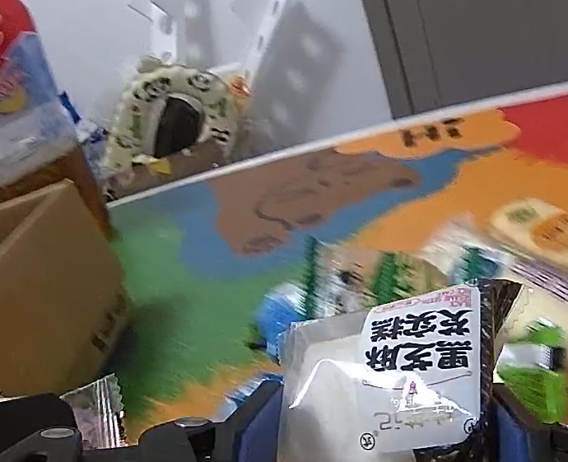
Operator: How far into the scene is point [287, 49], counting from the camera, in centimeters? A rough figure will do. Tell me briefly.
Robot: 189 centimeters, roughly.
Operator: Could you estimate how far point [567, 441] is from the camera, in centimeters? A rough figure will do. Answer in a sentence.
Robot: It's about 9 centimeters away.
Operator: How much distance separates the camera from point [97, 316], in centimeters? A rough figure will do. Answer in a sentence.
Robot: It's 35 centimeters away.
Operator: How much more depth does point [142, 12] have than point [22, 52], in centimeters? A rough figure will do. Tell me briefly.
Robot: by 132 centimeters
